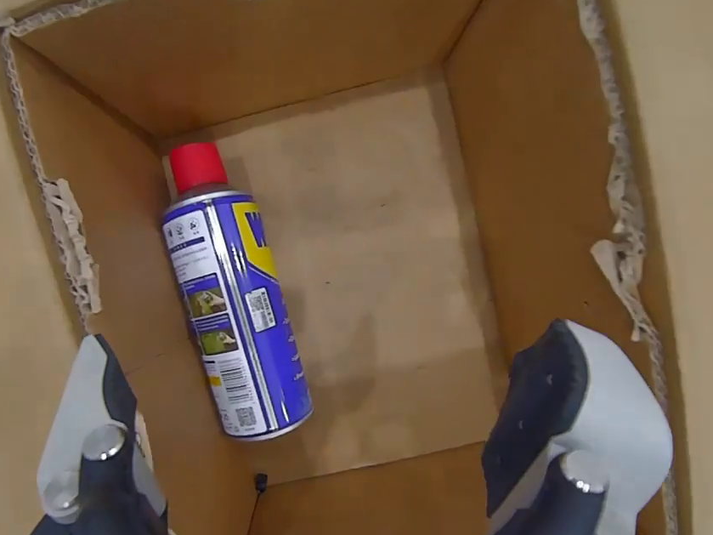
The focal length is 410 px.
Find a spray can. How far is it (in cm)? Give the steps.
Location: (237, 309)
Endpoints: (189, 142), (270, 438)
Size in pixels = √((270 - 189)² + (438 - 142)²) = 307 px
Actual size ≈ 19.2 cm
Depth = focal length × actual size / size in pixels = 410 × 19.2 / 307 = 25.6 cm
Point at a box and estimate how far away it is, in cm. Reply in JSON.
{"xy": [319, 27], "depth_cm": 20.3}
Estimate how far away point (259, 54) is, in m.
0.215
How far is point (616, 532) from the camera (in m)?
0.070
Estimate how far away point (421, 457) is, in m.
0.324
